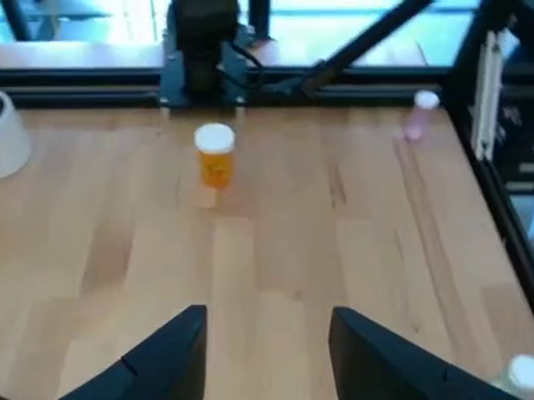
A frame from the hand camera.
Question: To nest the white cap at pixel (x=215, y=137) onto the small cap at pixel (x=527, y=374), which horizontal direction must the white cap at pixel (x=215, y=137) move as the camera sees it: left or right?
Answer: right

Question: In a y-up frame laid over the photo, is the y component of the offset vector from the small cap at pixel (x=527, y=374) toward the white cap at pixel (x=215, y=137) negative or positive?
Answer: positive

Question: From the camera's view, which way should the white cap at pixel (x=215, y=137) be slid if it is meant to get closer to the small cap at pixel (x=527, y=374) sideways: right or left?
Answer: right

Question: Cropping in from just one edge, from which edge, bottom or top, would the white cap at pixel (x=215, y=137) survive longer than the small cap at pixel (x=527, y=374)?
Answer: bottom

